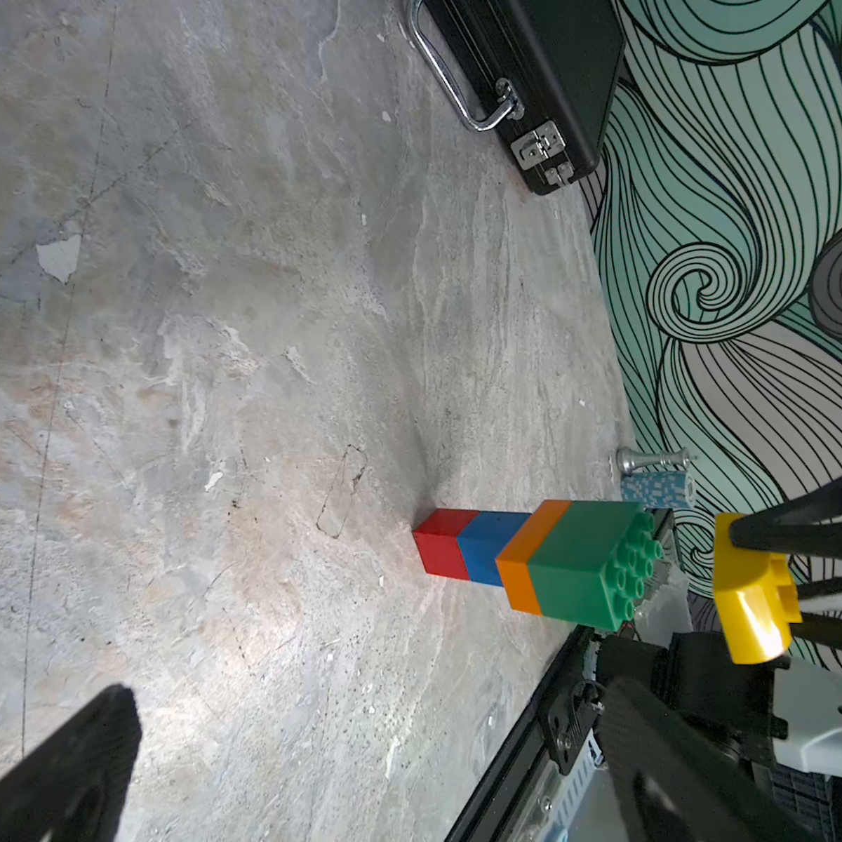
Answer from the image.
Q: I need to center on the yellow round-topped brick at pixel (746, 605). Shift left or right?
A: right
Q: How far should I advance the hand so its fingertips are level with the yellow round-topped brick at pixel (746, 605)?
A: Roughly 3.0 in ahead of the tips.
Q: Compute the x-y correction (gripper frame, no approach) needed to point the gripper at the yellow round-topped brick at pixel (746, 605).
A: The gripper should go 5.9 in to the right and 2.2 in down.
